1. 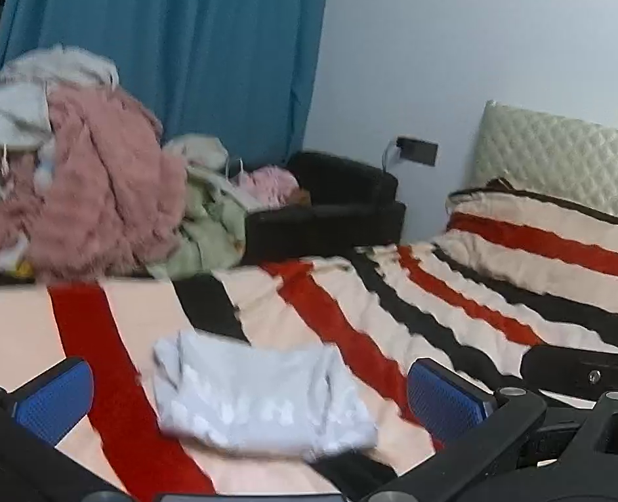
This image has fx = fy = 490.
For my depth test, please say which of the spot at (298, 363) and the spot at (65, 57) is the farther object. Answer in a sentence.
Of the spot at (298, 363) and the spot at (65, 57), the more remote from the camera is the spot at (65, 57).

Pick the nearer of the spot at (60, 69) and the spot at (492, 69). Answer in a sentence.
Comparing the spot at (60, 69) with the spot at (492, 69), the nearer to the camera is the spot at (60, 69).

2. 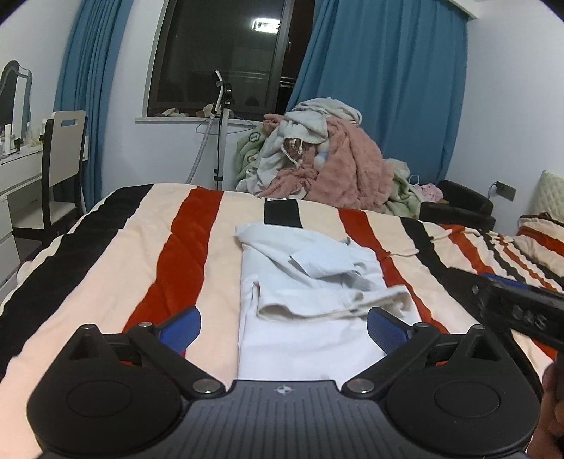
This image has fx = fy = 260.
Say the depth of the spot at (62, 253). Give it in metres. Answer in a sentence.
The camera's distance to the spot at (62, 253) comes out to 0.30 m.

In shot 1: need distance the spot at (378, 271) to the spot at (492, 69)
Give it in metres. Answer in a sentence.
Between the spot at (378, 271) and the spot at (492, 69), the distance is 0.93 m.

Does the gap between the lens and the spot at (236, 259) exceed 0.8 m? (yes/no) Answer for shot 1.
Yes

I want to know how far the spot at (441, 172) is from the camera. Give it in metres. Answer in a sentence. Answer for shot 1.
From the lens, the spot at (441, 172) is about 1.76 m away.

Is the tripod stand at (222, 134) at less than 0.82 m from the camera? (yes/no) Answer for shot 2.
No

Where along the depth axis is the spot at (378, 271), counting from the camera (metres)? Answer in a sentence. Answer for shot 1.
From the look of it, the spot at (378, 271) is 1.11 m from the camera.

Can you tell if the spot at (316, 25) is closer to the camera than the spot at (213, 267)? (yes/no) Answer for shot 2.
No

